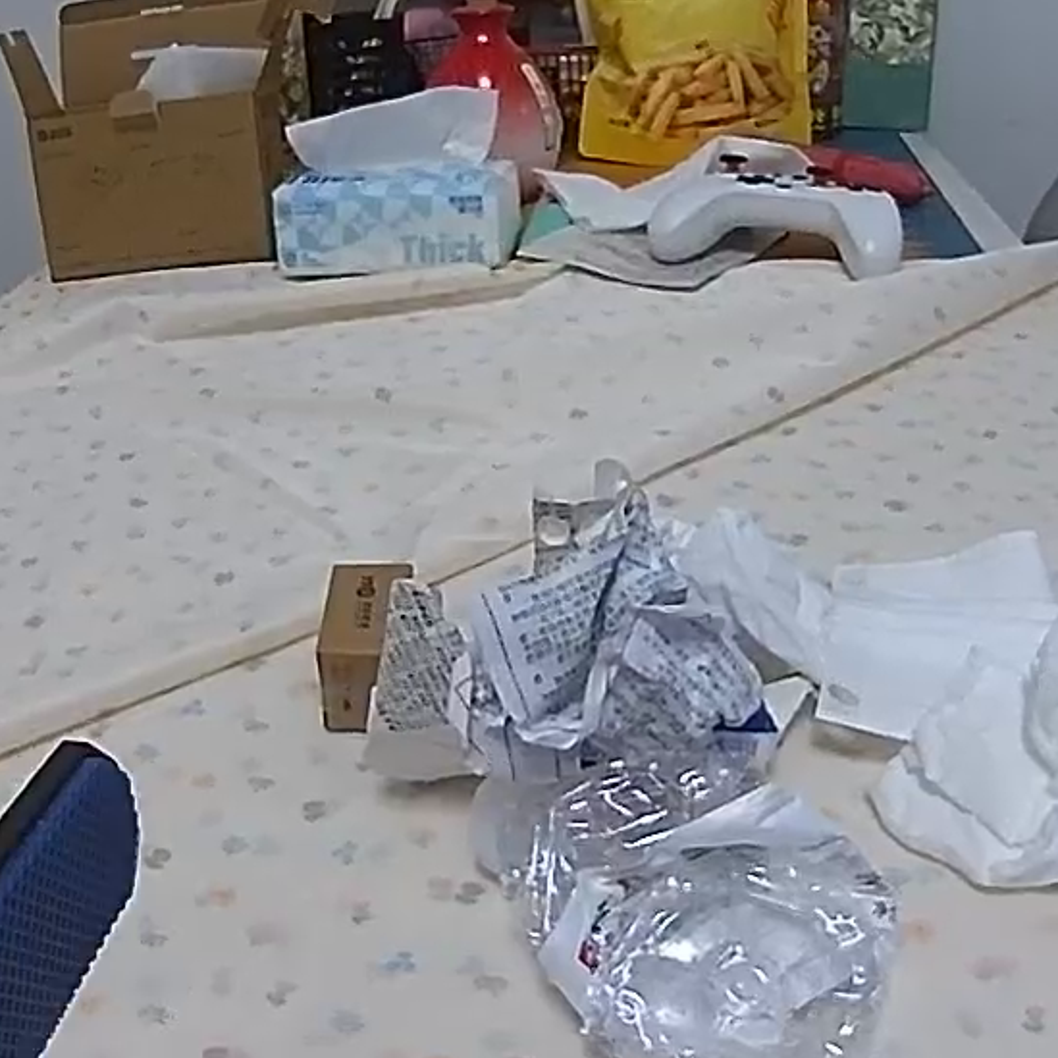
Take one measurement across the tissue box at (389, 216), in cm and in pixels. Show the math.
True size ~ 14.9 cm
Endpoints: (272, 223), (518, 210)
Apparent size = sqrt((518 - 272)**2 + (223 - 210)**2) = 246 px
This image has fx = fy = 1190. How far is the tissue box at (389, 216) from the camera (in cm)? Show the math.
Distance from the camera = focal length * true size / apparent size = 1190 * 14.9 / 246 = 72.1 cm
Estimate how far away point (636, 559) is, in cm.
28.2
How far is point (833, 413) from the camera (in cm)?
52.8
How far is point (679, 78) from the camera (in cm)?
91.1
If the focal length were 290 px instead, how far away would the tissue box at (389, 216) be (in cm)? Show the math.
Distance from the camera = focal length * true size / apparent size = 290 * 14.9 / 246 = 17.6 cm
